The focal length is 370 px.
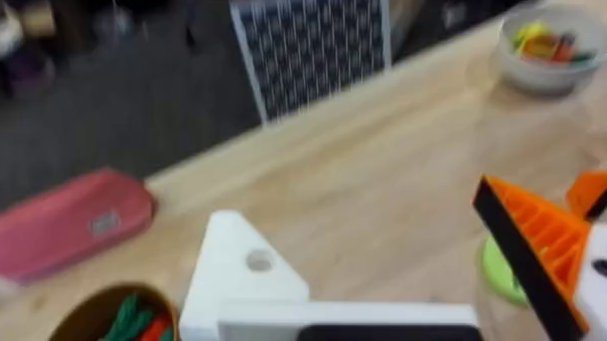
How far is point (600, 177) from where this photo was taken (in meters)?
0.40

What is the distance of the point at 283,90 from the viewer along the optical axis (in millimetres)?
1614

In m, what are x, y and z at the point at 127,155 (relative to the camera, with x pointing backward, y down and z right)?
(-2.000, -0.082, -0.957)

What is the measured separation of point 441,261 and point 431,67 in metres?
0.37

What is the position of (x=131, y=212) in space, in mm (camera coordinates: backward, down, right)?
(-528, 61, -247)

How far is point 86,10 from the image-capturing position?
8.641ft

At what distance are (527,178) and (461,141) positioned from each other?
10.2cm

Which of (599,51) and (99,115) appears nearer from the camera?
(599,51)

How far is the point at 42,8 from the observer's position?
8.081 feet

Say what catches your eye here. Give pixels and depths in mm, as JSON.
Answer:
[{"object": "orange bucket", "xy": [113, 324], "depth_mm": 409}]

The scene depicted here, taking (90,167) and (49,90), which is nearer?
(90,167)

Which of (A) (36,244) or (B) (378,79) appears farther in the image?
(B) (378,79)

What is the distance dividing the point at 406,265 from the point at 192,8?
2893mm

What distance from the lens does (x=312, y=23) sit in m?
1.47

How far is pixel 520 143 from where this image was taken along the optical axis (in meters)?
0.53

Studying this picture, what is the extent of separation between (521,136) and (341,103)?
11.09 inches

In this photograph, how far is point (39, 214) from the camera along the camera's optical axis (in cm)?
47.5

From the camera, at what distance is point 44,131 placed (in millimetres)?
2227
